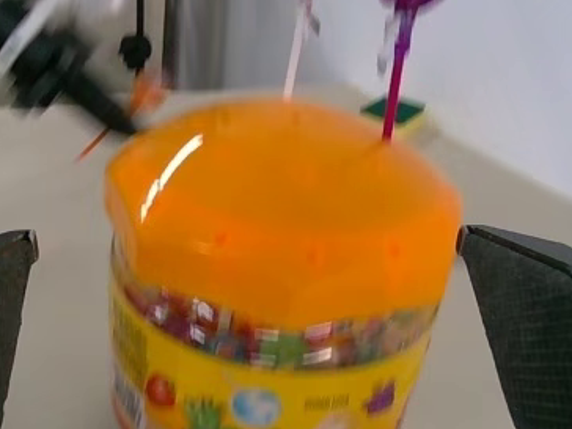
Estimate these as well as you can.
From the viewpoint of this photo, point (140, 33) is 113.1 centimeters away.
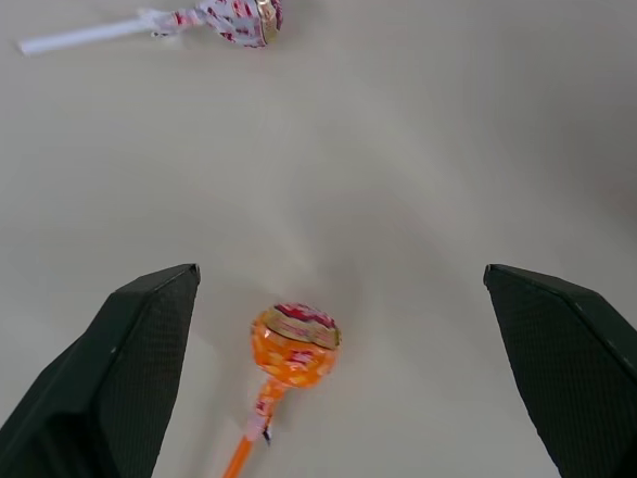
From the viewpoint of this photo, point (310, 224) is 14.4 centimeters away.
